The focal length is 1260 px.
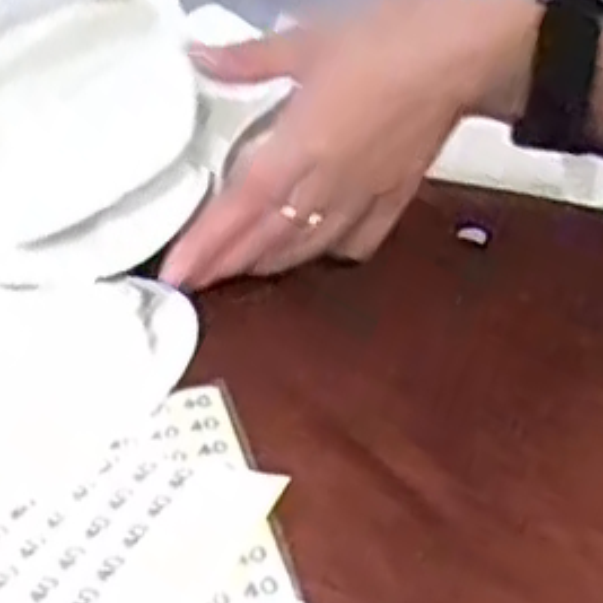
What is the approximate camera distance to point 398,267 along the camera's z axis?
1.707ft

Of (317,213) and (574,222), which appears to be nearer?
(317,213)

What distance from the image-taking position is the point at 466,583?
0.364m

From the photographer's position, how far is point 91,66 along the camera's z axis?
54.0cm

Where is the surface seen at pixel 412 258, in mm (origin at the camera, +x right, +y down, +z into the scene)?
(46, -18, 526)

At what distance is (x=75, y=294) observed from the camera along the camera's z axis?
466 millimetres

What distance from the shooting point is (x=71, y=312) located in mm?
462

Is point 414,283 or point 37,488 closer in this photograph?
point 37,488

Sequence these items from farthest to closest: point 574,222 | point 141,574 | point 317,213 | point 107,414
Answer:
point 574,222, point 317,213, point 107,414, point 141,574

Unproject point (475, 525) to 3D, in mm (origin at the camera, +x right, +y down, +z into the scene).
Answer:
(53, 68, 389)

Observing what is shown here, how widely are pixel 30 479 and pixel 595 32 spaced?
271 mm

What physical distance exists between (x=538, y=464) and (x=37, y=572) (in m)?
0.163

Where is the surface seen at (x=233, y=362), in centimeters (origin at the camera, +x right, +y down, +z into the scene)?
(-2.5, 2.2, 46.8)

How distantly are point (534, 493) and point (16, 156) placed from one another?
0.260 m

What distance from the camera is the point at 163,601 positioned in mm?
363

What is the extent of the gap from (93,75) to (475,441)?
233 mm

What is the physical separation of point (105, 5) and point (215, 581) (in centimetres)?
28.5

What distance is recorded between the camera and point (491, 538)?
1.261 ft

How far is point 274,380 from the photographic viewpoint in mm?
466

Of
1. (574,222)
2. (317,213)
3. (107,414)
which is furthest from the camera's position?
(574,222)

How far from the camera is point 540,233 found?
542 millimetres

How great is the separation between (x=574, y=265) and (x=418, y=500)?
0.515 feet

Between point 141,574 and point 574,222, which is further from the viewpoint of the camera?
point 574,222
